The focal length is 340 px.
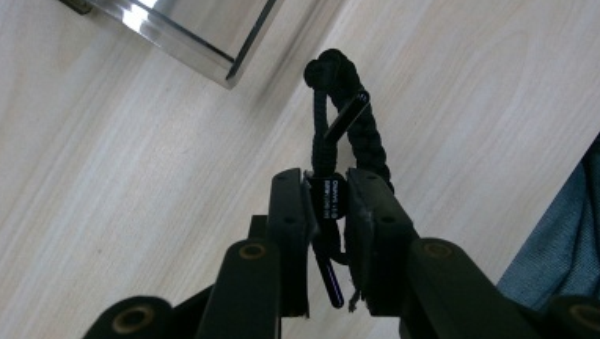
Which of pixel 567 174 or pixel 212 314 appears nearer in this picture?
pixel 212 314

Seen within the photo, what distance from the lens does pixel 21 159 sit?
0.526 feet

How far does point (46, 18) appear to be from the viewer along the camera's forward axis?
0.510ft

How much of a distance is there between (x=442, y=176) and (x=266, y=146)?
0.089 meters

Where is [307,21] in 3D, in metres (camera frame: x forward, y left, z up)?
(0.162, -0.003, 0.070)

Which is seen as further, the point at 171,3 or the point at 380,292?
the point at 171,3

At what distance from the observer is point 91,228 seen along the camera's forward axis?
0.541ft

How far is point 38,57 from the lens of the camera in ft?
0.515

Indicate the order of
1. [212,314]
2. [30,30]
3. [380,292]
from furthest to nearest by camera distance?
[30,30]
[380,292]
[212,314]

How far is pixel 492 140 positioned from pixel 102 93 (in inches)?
7.54

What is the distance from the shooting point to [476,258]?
17.7 centimetres

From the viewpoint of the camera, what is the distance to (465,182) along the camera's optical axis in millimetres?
173

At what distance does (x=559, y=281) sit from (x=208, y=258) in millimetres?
228

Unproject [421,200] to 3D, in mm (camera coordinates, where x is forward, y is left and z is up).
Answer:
(173, -61, -16)

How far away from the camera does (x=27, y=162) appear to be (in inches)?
6.33

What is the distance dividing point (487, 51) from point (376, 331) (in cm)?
15.3

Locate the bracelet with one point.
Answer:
(355, 121)

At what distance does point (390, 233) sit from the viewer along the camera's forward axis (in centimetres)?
7.5
